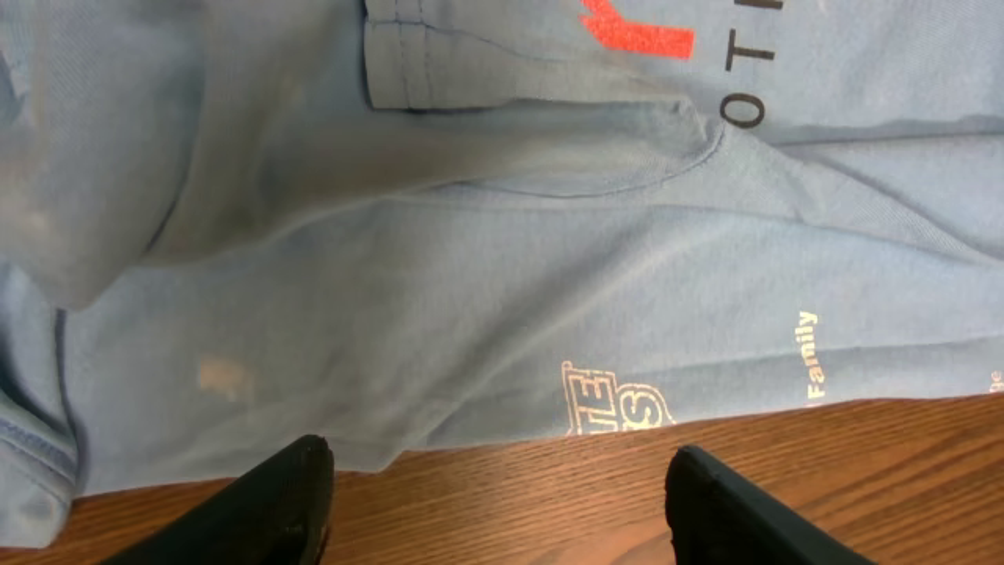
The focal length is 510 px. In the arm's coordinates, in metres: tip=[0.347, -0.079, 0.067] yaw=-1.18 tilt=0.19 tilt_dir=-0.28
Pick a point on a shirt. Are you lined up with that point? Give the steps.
Shirt: at (469, 283)
Spot straight below the gripper: (474, 316)
Offset right in the picture ≈ -0.002 m
Offset up in the picture ≈ 0.012 m
Picture right, in the arm's axes = (cos(yaw), sin(yaw)) = (cos(-1.18), sin(-1.18)) = (0.381, -0.925)
Picture up, in the arm's axes = (-sin(yaw), cos(yaw)) = (0.925, 0.381)
Move = offset right × picture right + offset up × picture up = -0.002 × (0.381, -0.925) + 0.012 × (0.925, 0.381) = (0.010, 0.006) m
New position = tip + move = (0.347, -0.079) + (0.010, 0.006) = (0.357, -0.073) m
Length of the move = √(0.010² + 0.006²) = 0.012 m
Lined up (within 0.02 m)? 0.012 < 0.02, so yes
